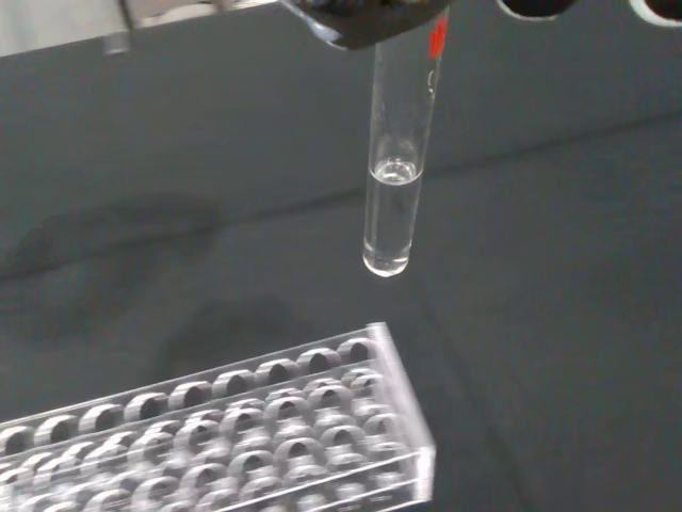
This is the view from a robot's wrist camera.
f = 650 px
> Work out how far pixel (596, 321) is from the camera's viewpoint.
~46.7 cm
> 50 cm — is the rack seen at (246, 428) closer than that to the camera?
yes
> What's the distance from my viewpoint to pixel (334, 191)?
~56.2 cm
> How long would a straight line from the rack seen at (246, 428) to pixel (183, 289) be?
~13.4 cm
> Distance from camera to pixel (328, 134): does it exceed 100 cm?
no
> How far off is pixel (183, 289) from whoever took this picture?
~49.7 cm
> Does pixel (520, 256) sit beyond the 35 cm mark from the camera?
yes
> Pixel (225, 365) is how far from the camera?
~41.6 cm
